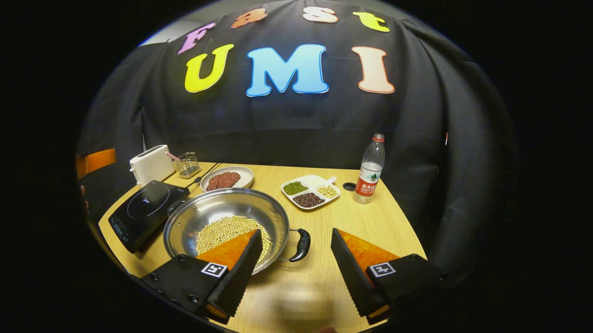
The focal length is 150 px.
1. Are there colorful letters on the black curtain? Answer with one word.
Yes
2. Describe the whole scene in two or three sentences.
A wooden table holds a metal pan of pale yellow beans, a black cooktop, a white toaster, a plate of reddish food, a divided white dish and a plastic bottle. Behind it hangs a black curtain with large colorful letters on it. Two orange and black gripper fingers reach in from the bottom of the view.
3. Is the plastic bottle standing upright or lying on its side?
The plastic bottle is standing upright.
4. Find the depth of the steel pot near (x=217, y=215). Measure in inches.
about 13.1 in
